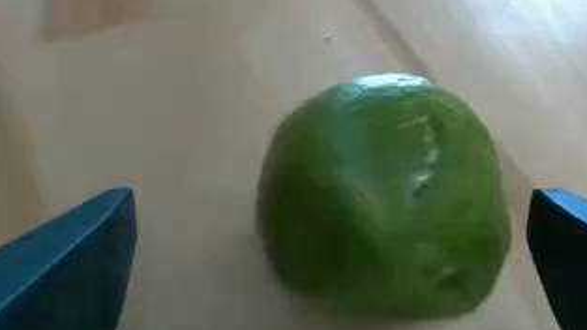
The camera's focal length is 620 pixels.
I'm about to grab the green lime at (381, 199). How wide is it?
1.7 in
